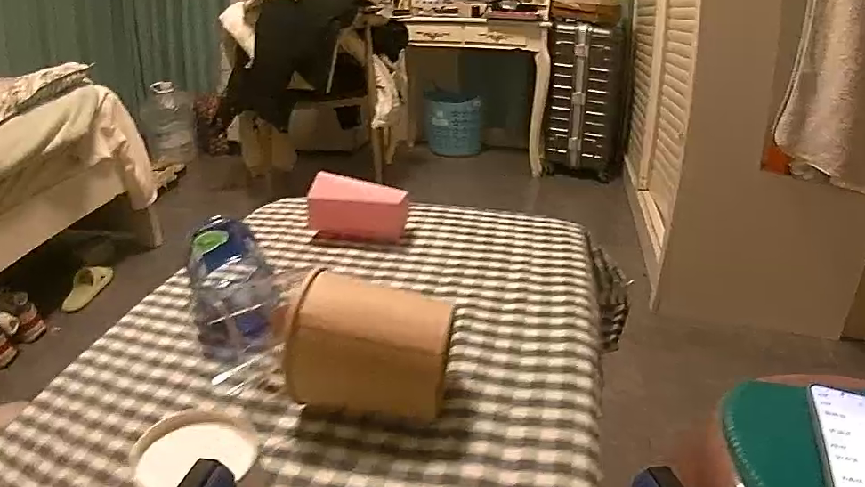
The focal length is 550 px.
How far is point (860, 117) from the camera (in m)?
0.901
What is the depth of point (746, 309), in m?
1.294
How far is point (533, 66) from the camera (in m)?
2.308
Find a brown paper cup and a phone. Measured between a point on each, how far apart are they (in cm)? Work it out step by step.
Brown paper cup: pixel (368, 348), depth: about 28.9 cm
Phone: pixel (862, 473), depth: about 30.9 cm
Difference in the image plane: about 37.1 cm
Depth difference = 30.9 - 28.9 = 2.0 cm
Straight-line distance = sqrt(difference in the image plane^2 + depth difference^2) = sqrt(37.1^2 + 2.0^2) = 37.2 cm
